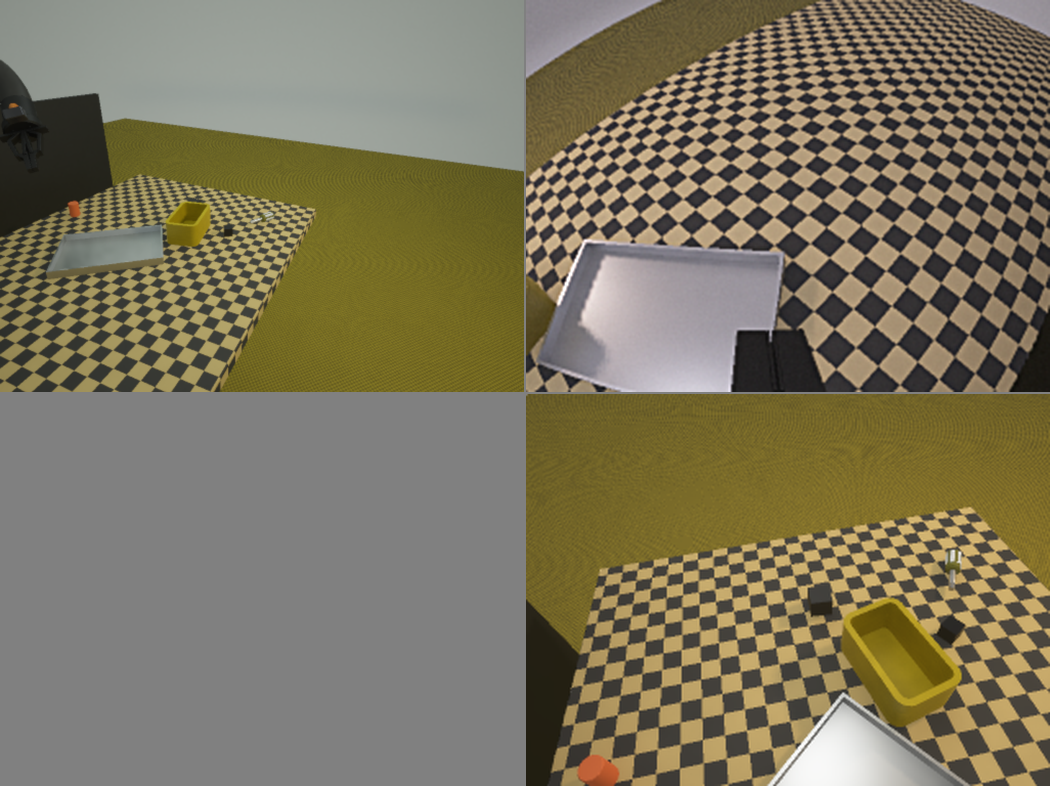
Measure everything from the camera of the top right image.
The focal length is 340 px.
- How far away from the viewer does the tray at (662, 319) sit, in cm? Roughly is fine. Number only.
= 30
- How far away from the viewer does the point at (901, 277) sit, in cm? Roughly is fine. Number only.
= 32
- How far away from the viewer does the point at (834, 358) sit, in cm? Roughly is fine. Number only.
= 27
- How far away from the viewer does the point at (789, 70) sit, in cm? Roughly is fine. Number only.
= 58
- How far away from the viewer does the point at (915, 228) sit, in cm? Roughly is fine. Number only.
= 35
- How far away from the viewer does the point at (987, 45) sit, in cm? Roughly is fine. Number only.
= 63
